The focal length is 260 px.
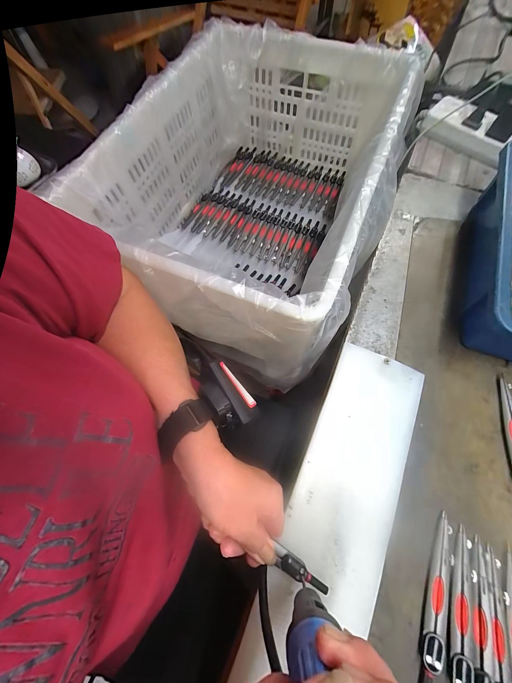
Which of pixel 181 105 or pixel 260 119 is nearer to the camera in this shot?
pixel 181 105

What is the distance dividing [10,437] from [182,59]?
55.3 cm

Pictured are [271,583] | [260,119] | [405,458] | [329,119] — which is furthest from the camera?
[260,119]

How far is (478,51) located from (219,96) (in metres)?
0.644

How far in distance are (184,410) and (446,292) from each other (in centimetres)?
35.1

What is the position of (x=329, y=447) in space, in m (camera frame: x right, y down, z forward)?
(0.076, 0.110, 0.268)

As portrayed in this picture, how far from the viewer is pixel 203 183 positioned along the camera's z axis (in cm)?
54.7

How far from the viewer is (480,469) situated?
0.265 m

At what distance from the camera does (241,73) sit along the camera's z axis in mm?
452

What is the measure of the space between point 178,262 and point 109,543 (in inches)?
9.17

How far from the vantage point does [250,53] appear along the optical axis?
44.4 centimetres

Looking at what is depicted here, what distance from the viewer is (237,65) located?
45.5 centimetres

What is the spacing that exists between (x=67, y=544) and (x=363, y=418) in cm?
26.0

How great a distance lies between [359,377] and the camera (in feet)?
0.959

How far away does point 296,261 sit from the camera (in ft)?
1.543

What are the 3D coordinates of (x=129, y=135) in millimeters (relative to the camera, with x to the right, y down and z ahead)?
(-173, -280, 354)

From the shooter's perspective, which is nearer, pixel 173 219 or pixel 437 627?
pixel 437 627

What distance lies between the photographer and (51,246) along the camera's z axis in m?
0.184

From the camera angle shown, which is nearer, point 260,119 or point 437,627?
point 437,627

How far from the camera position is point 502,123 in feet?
1.265

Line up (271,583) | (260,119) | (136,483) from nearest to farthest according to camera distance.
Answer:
(136,483) < (271,583) < (260,119)

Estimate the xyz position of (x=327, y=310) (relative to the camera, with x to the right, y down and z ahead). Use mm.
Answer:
(63, -28, 230)

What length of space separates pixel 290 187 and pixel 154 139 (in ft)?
0.881
